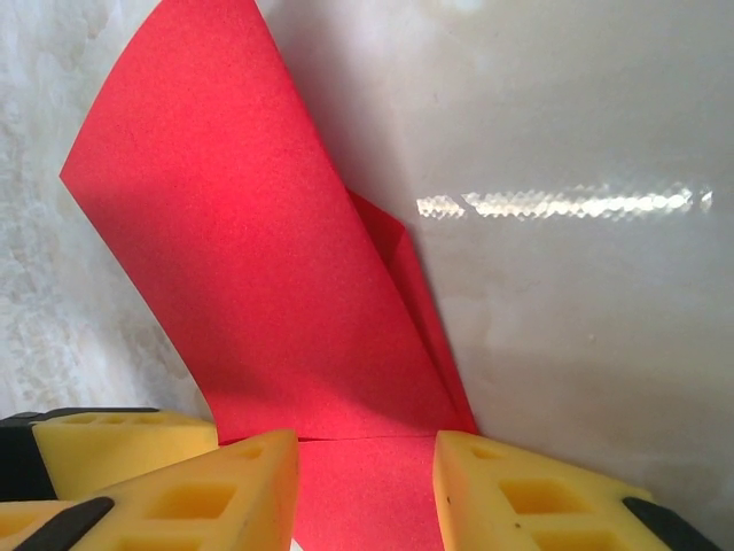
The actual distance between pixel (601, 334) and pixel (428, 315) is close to 0.030 m.
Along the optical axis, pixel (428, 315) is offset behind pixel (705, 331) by 0.027 m.
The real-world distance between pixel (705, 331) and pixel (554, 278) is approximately 0.021 m.
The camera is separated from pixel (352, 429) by 0.104 m.
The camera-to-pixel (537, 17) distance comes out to 0.064 m.
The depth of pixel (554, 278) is 0.071 m.
